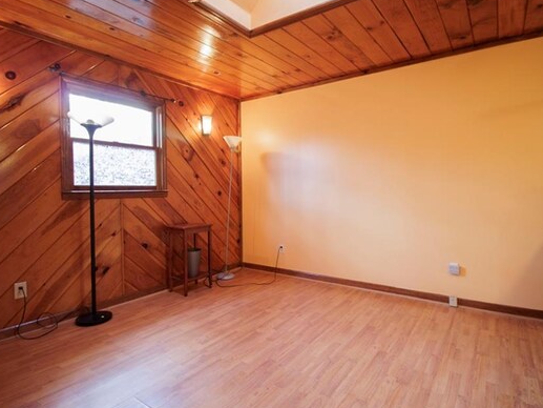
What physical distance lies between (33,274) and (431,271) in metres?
3.65

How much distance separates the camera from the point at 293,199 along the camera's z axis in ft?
13.7

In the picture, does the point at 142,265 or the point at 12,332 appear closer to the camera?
the point at 12,332

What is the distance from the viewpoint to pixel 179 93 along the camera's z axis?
12.6ft

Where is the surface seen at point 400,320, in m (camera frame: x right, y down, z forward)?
(1.17, 1.05, 2.75)

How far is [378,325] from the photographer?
2661 millimetres

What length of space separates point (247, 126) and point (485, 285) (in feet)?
11.5

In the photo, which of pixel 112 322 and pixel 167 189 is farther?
pixel 167 189

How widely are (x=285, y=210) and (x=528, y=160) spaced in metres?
2.67

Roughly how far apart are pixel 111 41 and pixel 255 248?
295 centimetres

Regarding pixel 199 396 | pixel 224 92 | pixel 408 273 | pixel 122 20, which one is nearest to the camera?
pixel 199 396

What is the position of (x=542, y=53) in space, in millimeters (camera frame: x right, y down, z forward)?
(2294, -1274, 2538)

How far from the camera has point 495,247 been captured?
2776 mm

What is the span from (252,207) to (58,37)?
9.16 ft

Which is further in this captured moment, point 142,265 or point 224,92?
point 224,92

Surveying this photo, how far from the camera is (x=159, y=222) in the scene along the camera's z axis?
364 cm

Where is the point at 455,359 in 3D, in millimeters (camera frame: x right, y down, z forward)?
(1280, 1076, 2091)

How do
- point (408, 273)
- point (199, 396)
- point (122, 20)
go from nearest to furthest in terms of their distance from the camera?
point (199, 396) < point (122, 20) < point (408, 273)

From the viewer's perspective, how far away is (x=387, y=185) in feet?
11.1

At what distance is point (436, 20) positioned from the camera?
7.84 ft

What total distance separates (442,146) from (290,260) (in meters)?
2.30

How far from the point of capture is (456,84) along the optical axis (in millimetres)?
2922

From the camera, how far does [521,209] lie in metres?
2.65
